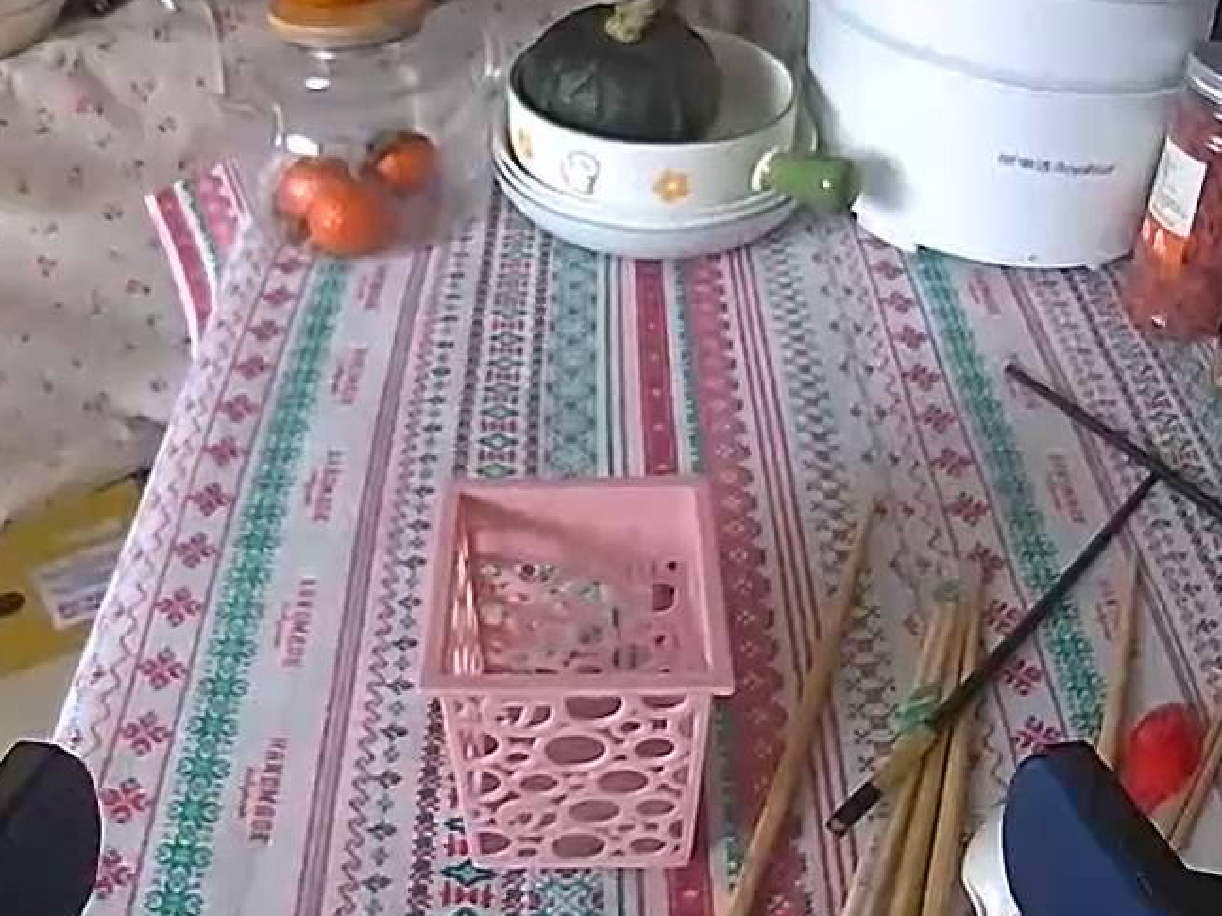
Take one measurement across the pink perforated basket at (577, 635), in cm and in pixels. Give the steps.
True size ≈ 11.8 cm
Edges: (577, 482), (577, 864)
Size in the image = 864 - 482 = 382 px
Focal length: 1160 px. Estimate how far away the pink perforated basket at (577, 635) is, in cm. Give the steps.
Depth = focal length · true size / size in the image = 1160 · 11.8 / 382 = 35.8 cm
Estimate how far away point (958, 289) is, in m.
0.580
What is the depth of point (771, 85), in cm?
60.4
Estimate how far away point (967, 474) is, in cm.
47.8
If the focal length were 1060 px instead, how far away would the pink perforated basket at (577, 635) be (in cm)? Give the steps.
Depth = focal length · true size / size in the image = 1060 · 11.8 / 382 = 32.7 cm
